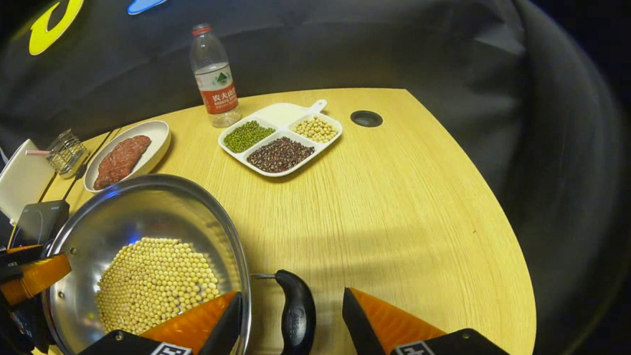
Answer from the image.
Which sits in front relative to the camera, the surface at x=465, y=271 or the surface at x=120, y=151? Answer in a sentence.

Comparing the surface at x=465, y=271 and the surface at x=120, y=151, the smaller distance from the camera belongs to the surface at x=465, y=271.

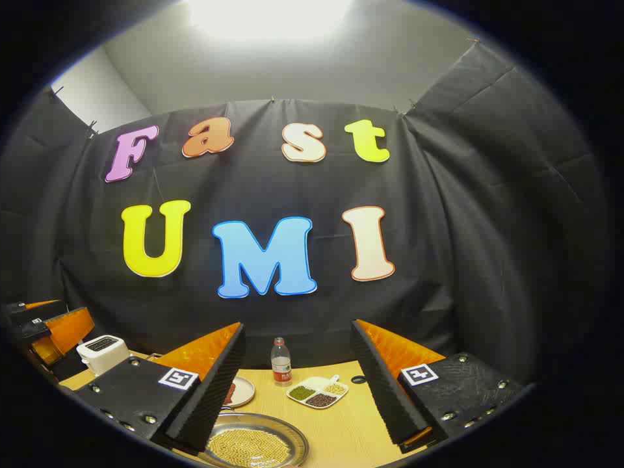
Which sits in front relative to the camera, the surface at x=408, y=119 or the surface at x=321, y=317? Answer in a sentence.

Comparing the surface at x=408, y=119 and the surface at x=321, y=317, the smaller distance from the camera belongs to the surface at x=321, y=317.

